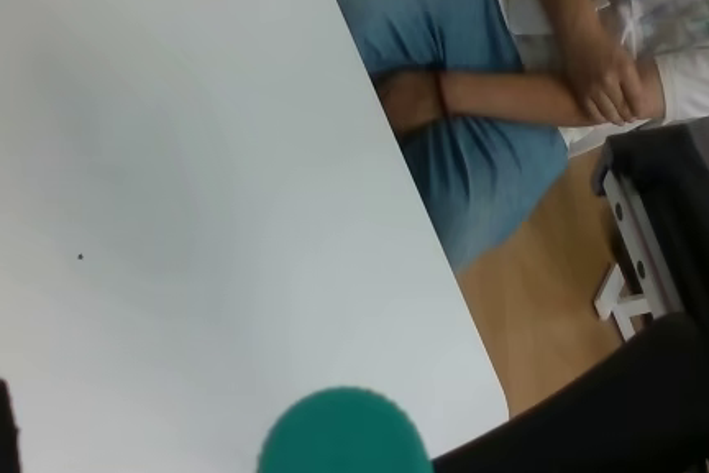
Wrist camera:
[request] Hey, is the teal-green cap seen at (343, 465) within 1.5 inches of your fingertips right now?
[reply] Yep
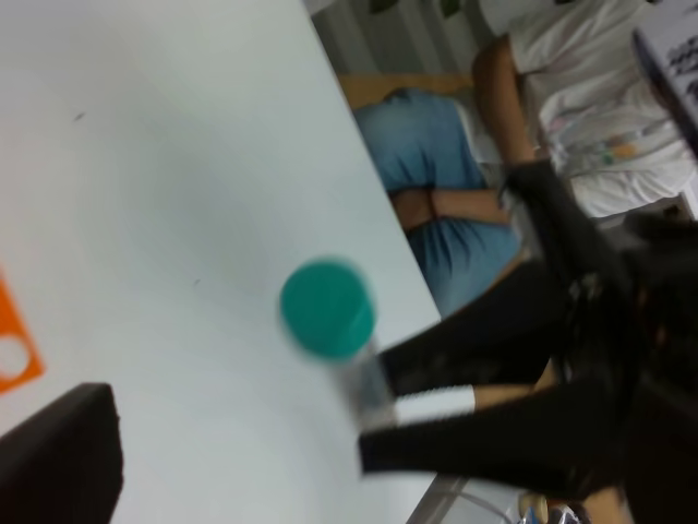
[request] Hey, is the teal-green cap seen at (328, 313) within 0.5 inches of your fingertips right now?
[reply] Nope
